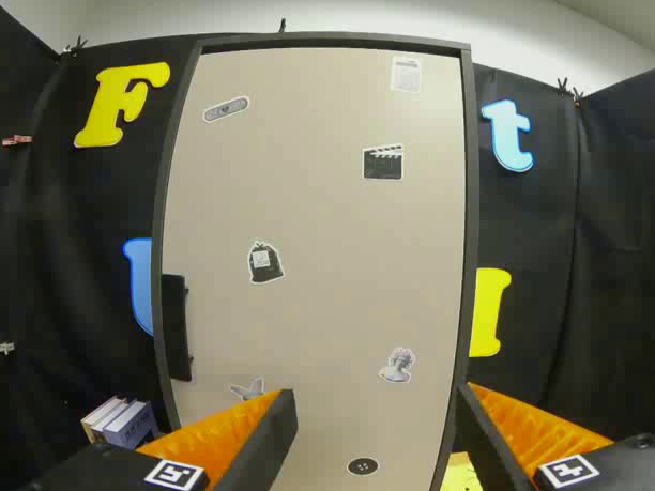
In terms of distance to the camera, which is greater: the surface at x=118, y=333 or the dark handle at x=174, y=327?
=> The surface at x=118, y=333.
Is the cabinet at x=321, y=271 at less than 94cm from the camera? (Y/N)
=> Y.
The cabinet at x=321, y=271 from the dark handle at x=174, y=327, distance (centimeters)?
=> Roughly 20.3cm.
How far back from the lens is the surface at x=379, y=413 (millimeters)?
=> Roughly 379mm.
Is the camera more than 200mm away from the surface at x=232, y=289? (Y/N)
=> Y.
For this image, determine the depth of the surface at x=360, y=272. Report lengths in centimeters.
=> Roughly 38.6cm.
